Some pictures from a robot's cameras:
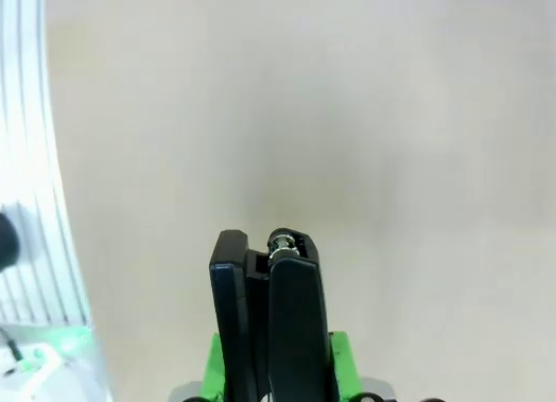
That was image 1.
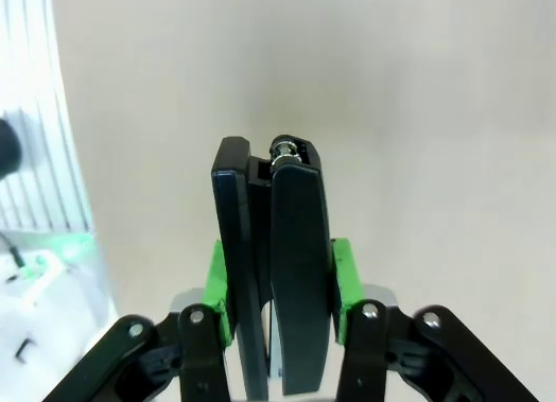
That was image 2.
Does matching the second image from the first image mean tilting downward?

yes

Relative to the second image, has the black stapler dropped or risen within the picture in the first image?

dropped

